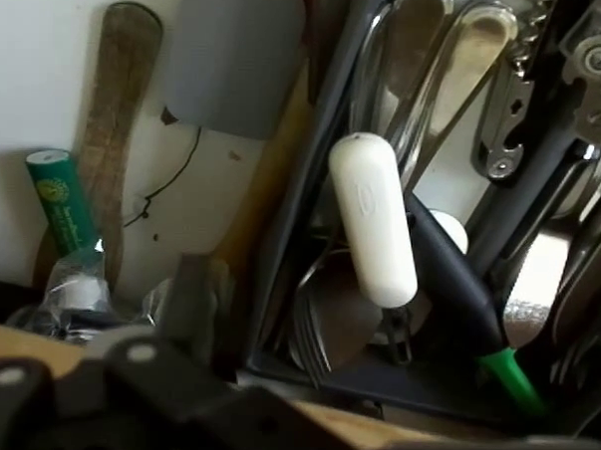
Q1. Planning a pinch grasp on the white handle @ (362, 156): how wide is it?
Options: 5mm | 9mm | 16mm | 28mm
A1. 28mm

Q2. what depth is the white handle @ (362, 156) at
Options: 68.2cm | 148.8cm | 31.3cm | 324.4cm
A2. 31.3cm

